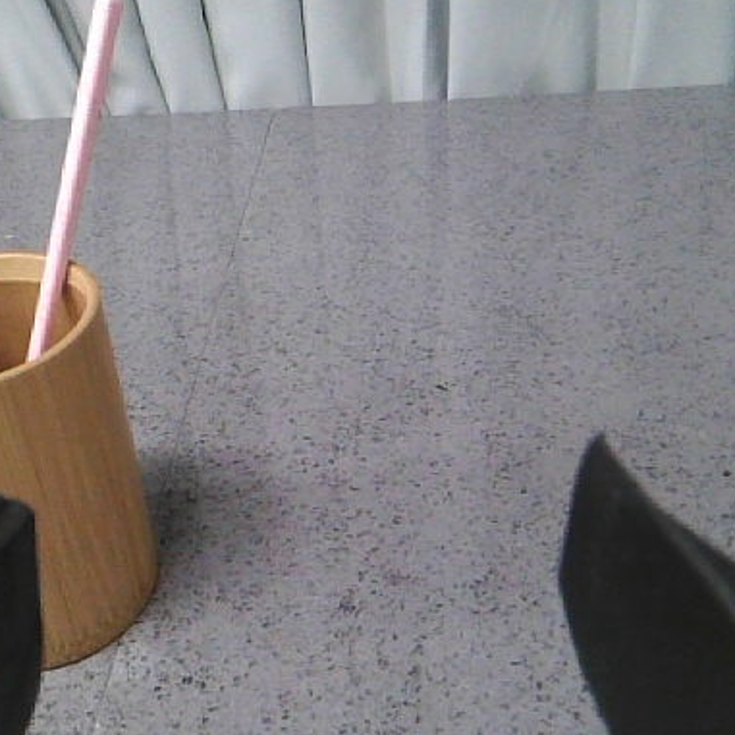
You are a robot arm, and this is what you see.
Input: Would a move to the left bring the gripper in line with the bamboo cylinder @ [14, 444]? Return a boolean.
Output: True
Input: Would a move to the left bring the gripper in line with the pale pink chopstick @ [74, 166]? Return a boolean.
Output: True
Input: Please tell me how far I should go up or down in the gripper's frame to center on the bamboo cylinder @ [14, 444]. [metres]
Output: Down: 0.074 metres.
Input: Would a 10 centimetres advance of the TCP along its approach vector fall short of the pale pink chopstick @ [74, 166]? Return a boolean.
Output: True
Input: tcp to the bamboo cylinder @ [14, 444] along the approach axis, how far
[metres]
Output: Roughly 0.158 metres.
